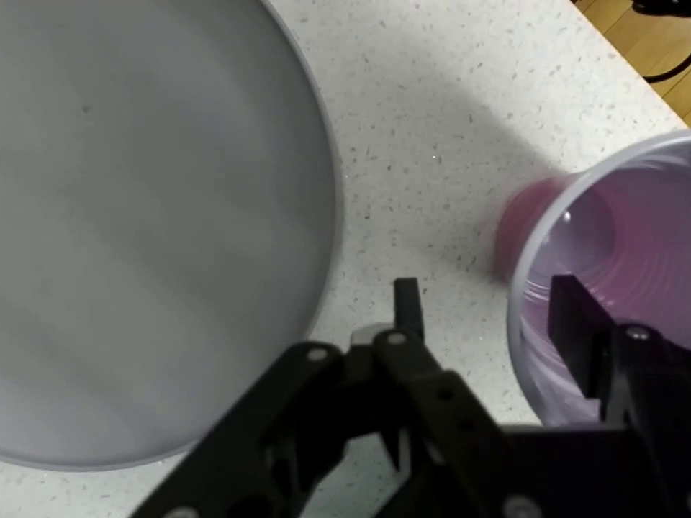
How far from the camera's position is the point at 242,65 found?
234mm

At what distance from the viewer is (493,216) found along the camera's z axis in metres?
0.240

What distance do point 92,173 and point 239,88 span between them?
0.264 feet

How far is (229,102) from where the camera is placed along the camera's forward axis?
0.786 feet

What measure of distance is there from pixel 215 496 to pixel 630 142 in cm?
22.4

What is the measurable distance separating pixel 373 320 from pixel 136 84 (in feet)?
0.501

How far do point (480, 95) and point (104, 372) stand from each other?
225mm

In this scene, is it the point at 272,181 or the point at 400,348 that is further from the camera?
the point at 272,181

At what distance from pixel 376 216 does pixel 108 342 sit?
146 millimetres

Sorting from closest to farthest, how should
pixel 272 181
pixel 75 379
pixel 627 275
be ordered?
pixel 627 275, pixel 272 181, pixel 75 379

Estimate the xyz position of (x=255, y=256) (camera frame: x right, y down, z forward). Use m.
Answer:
(-0.042, -0.001, 0.253)

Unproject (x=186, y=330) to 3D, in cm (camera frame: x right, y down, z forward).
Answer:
(-7.7, 3.5, 26.4)

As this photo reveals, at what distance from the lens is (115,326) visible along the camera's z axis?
0.268 metres

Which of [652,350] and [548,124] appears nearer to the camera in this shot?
[652,350]

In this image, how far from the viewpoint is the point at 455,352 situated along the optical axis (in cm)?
25.5

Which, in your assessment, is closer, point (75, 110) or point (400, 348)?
point (400, 348)

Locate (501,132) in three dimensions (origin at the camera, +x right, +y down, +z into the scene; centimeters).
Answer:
(7.0, -5.7, 23.2)

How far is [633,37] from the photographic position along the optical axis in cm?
98.4

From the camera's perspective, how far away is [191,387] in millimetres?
269

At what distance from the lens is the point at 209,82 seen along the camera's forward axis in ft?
0.784

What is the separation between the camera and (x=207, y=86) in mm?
239

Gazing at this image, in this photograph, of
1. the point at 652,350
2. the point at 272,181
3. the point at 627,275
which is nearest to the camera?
the point at 652,350

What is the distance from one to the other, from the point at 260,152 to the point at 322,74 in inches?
1.77
